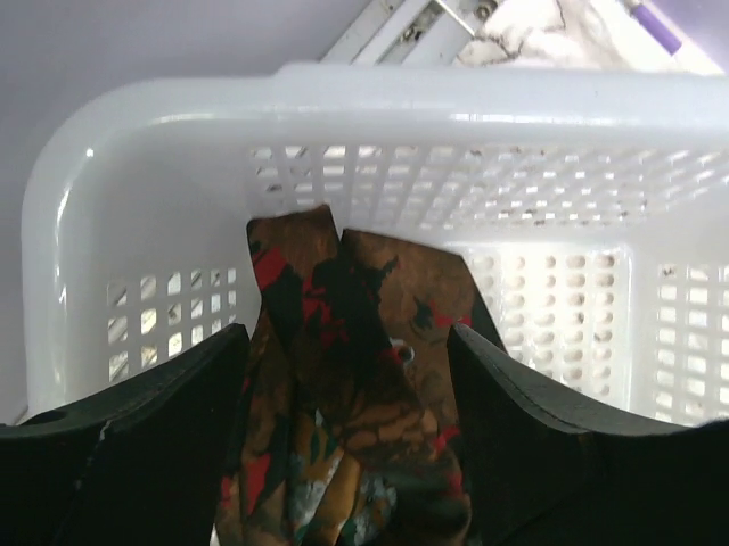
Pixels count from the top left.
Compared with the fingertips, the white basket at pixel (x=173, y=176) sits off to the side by 1.8 in left.
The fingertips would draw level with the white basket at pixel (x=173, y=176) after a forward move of 0.6 in.
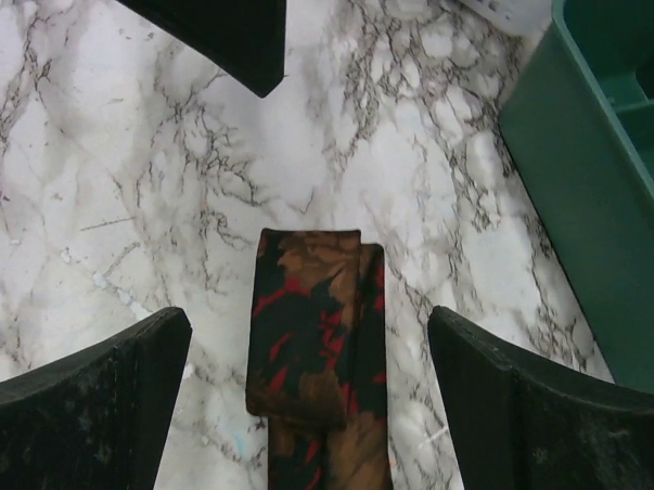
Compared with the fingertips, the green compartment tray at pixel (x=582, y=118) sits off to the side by 4.9 in right.
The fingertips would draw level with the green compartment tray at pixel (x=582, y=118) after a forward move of 3.5 in.
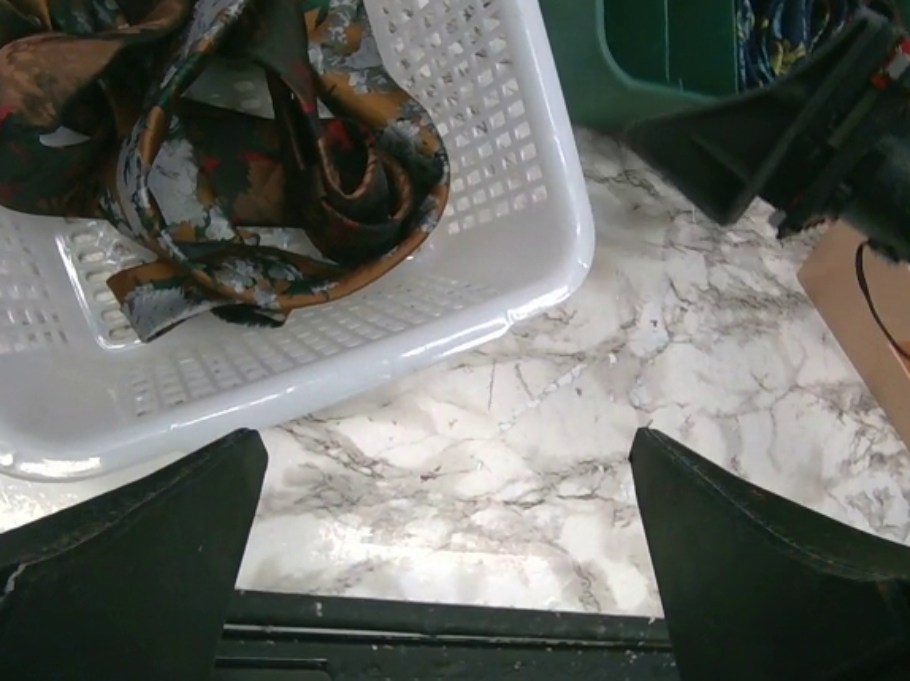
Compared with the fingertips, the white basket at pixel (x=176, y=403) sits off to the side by 4.2 in left.
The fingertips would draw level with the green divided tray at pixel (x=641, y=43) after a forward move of 13.2 in.
